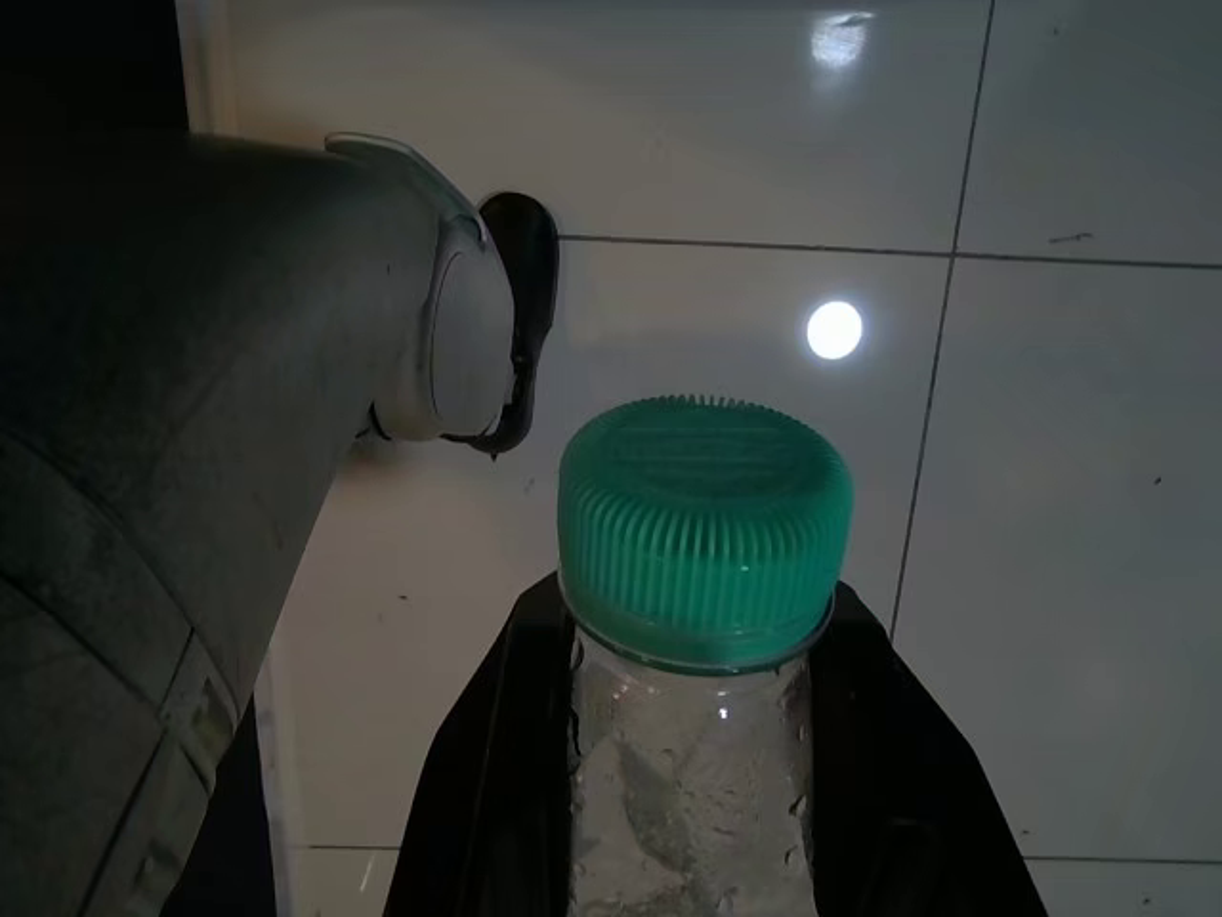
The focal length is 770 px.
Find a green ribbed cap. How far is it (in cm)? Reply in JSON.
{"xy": [707, 511], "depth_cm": 6.8}
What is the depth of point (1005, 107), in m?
0.558
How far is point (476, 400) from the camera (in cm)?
29.2
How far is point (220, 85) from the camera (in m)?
0.553
